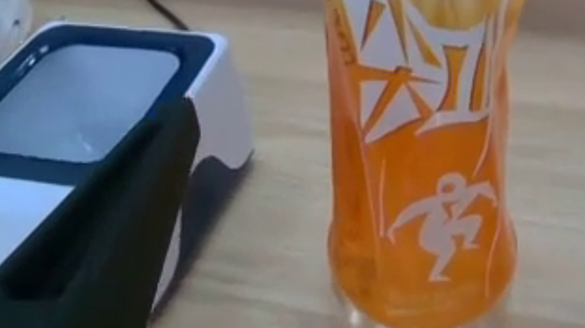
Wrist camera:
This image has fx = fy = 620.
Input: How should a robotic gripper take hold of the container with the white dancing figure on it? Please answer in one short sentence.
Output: It should grip the sides evenly and gently, keeping the container upright so that it is neither squeezed nor tipped over.
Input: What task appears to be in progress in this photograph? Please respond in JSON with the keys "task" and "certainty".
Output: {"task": "possibly approaching or manipulating items on a tabletop", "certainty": "low"}
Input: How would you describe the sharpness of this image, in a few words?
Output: Somewhat soft and slightly blurred.
Input: Which is closer to where the photo was taken from, the top-cropped orange bottle at (426, 178) or the surface at (25, 100)?
Output: top-cropped orange bottle at (426, 178)
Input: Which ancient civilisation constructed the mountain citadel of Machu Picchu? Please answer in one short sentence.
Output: Machu Picchu was constructed by the Inca civilisation.
